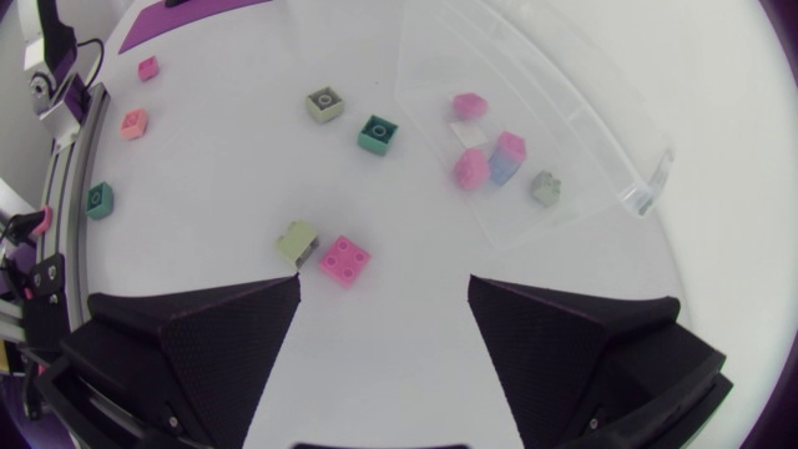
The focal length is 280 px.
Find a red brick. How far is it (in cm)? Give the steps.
Location: (343, 260)
Edges: (332, 277), (355, 245)
Size in the image = √((355 - 332)² + (277 - 245)²) = 39 px
True size ≈ 3.3 cm
Depth = focal length · true size / size in the image = 280 · 3.3 / 39 = 23.7 cm
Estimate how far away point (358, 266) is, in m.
0.223
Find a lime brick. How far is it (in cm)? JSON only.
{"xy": [297, 241], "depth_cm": 20.9}
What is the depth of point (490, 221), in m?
0.270
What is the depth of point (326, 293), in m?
0.226
